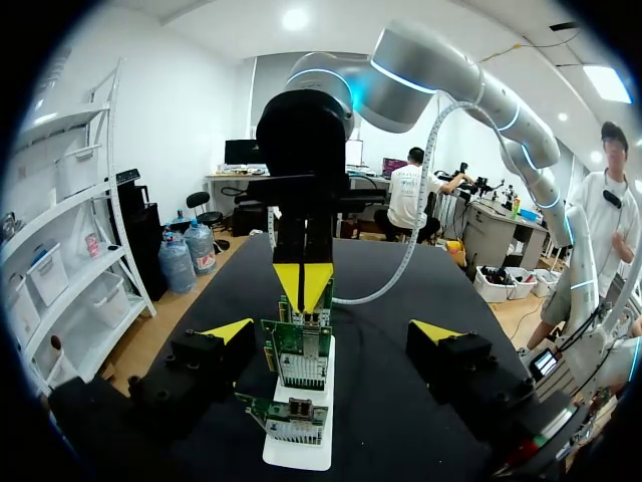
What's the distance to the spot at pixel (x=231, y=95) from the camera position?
Roughly 90.4 in from the viewpoint.
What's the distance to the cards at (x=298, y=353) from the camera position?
Roughly 7.4 in from the viewpoint.
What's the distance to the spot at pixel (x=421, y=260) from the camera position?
Roughly 23.9 in from the viewpoint.
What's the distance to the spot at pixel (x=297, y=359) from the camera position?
Roughly 7.6 in from the viewpoint.
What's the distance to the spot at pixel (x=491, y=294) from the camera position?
Roughly 56.2 in from the viewpoint.
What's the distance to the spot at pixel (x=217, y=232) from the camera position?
Roughly 100.9 in from the viewpoint.
